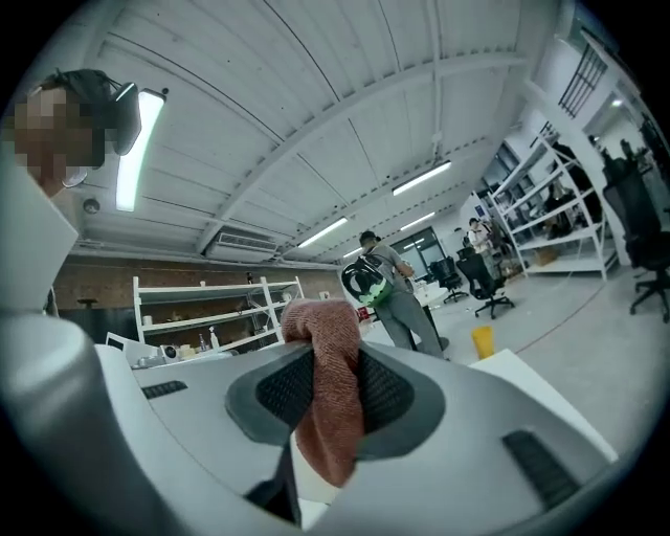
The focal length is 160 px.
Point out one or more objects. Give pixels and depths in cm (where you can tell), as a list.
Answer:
- backpack (384, 291): 122.9 cm
- cloth (329, 403)
- yellow bin (481, 340)

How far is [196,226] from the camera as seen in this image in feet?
6.98

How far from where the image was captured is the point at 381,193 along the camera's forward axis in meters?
2.98

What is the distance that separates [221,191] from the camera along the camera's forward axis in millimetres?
1756

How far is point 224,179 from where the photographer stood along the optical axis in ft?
5.32

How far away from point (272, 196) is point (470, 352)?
339.8cm

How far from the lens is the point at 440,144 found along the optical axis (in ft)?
6.96

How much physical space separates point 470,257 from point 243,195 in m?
3.26

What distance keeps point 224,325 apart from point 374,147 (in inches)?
146.94

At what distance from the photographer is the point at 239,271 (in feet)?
10.60

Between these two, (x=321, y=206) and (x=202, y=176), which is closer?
(x=202, y=176)

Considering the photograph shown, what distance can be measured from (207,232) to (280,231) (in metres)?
1.49

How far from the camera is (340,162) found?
209.2cm

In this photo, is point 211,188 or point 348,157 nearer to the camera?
point 211,188

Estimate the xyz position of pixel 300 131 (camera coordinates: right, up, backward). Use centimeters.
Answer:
(-36.8, 140.2, -136.7)

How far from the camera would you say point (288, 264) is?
4.43m

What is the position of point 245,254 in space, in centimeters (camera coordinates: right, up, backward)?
(-187.8, 19.1, -303.4)

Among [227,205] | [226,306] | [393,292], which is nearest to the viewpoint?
[393,292]
